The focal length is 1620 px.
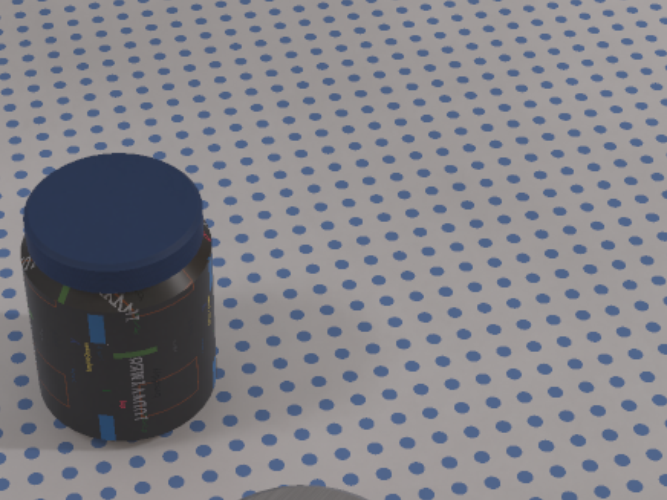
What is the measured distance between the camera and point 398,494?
635 mm

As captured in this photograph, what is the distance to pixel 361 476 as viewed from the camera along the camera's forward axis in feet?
2.105

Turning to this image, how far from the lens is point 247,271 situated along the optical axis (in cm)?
72.7

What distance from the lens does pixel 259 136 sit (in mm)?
799

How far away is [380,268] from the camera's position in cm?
73.1

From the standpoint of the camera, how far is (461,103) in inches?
32.38

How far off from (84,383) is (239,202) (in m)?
0.165

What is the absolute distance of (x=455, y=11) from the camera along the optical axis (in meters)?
0.883

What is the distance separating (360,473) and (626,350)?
134 millimetres

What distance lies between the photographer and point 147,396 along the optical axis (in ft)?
2.064

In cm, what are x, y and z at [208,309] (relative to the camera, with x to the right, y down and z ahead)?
(-4.9, 2.3, 63.2)

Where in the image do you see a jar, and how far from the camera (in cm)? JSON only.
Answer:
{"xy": [120, 295], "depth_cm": 59.6}

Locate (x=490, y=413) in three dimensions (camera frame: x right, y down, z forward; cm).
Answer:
(6.4, 6.7, 66.8)
